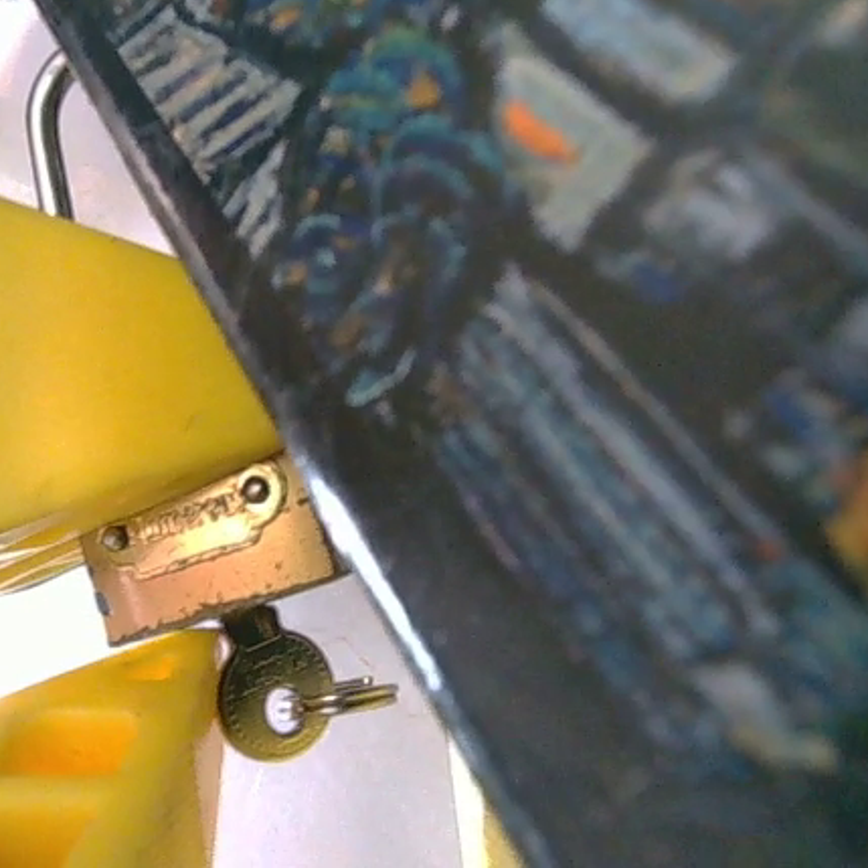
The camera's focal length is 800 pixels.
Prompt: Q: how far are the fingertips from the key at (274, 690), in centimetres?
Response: ~0.9 cm

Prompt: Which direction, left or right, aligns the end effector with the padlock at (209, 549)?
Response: Left

